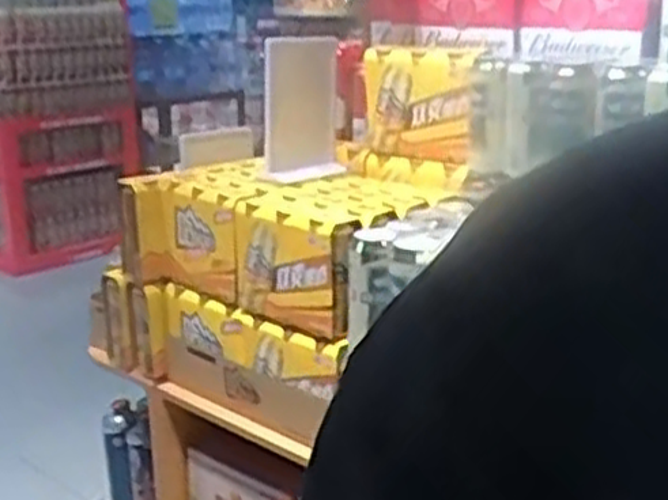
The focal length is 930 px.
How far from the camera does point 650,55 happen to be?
3.796 feet

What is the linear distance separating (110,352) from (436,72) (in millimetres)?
664

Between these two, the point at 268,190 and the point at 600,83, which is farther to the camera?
the point at 268,190

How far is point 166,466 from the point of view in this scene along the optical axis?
145.6cm

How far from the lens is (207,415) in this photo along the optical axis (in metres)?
1.44

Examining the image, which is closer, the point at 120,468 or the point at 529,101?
the point at 529,101

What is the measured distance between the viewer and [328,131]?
140.0 centimetres

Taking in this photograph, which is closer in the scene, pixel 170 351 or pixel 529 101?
pixel 529 101

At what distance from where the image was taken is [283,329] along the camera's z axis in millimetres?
1211

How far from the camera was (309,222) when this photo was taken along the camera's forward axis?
1147 millimetres

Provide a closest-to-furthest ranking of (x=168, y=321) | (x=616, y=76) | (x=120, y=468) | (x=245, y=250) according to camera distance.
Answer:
1. (x=616, y=76)
2. (x=245, y=250)
3. (x=168, y=321)
4. (x=120, y=468)

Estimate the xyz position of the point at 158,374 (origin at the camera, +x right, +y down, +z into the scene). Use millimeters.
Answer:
(-266, 189, 1414)

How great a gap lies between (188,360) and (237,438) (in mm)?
160

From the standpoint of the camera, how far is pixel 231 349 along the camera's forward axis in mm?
1294

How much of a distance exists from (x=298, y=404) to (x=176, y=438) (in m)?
0.27

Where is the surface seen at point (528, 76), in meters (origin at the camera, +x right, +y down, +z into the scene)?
(0.246, -0.220, 1.173)

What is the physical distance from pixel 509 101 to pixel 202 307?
1.676ft

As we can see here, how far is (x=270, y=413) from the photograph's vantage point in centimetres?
126.4

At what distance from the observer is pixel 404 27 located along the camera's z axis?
1.30 metres

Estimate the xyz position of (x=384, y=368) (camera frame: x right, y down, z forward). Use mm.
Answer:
(18, 42, 324)

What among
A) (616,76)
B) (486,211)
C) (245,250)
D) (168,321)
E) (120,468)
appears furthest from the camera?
(120,468)

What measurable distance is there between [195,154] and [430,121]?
1.358 feet

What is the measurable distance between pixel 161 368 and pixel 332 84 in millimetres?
501
